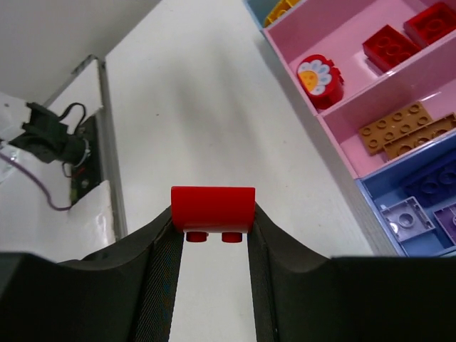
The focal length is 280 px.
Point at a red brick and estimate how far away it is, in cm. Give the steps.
Pixel: (212, 207)
Endpoints: (172, 214), (254, 214)
Apparent size = 254 - 172 = 82 px
Physical size: about 3.1 cm
Depth = focal length * physical size / apparent size = 280 * 3.1 / 82 = 10.6 cm
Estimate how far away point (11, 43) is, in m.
0.693
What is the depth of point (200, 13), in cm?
55.8
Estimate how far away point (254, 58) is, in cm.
44.1
